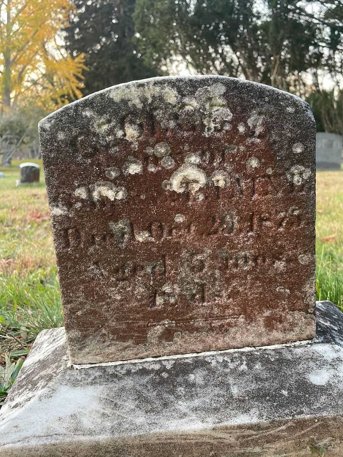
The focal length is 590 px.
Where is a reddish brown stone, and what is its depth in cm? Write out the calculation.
Position in the image: (181, 216)
Edge pixels: (161, 353), (204, 76)
Size in the image = sqrt((204 - 161)^2 + (353 - 76)^2) = 280 px
Actual size ≈ 45.0 cm
Distance = focal length * actual size / size in the image = 590 * 45.0 / 280 = 94.8 cm
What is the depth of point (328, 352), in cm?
95.8
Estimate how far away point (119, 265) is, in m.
0.954
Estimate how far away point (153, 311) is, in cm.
97.3
